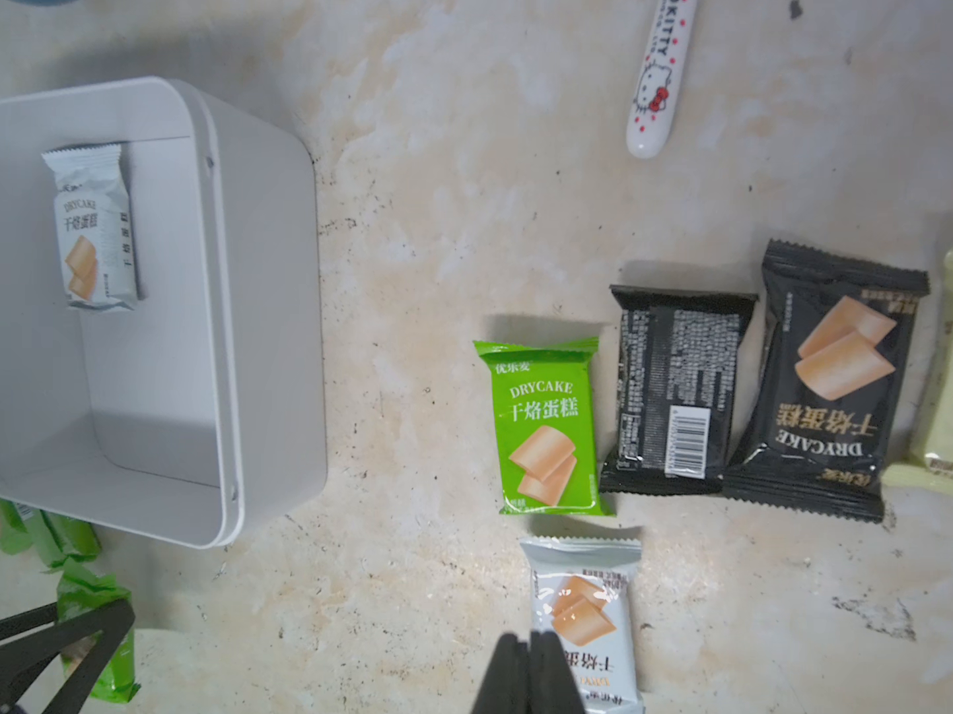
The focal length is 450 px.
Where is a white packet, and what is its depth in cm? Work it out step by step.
Location: (92, 200)
Endpoints: (58, 235), (130, 224)
Size in pixels = √((130 - 58)² + (235 - 224)²) = 73 px
Actual size ≈ 4.2 cm
Depth = focal length × actual size / size in pixels = 450 × 4.2 / 73 = 25.9 cm
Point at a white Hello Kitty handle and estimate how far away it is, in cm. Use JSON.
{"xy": [651, 114], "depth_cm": 16.1}
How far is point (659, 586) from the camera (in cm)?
19.9
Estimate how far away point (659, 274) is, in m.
0.18
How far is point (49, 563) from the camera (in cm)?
31.4
